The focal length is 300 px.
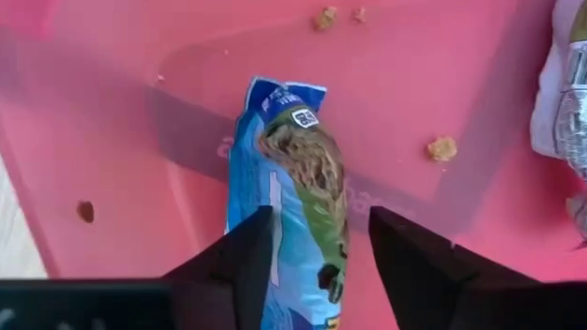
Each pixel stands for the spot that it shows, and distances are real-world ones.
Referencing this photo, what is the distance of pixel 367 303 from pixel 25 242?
0.14 metres

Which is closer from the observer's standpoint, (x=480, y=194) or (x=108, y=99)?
(x=108, y=99)

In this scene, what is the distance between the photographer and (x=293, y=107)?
99 mm

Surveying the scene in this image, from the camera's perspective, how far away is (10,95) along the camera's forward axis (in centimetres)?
10.9

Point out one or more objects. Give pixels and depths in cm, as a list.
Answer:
- pink bin (107, 109): 11.4 cm
- blue granola bar (290, 196): 9.7 cm

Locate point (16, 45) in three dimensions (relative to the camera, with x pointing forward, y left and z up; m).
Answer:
(0.107, 0.100, 0.043)

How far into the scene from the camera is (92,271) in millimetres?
120

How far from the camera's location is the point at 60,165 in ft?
0.37

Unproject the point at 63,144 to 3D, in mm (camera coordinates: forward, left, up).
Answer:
(113, 87, 8)

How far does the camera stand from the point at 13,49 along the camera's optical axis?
107mm

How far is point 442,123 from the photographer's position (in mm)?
135

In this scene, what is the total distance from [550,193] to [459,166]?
53mm

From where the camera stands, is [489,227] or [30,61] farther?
[489,227]

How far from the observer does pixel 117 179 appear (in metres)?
0.12

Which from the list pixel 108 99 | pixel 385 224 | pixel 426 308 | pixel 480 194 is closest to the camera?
pixel 426 308

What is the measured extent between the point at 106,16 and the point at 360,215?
0.421 feet

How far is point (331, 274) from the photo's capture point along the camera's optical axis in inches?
3.97

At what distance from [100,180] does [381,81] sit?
12.1 cm
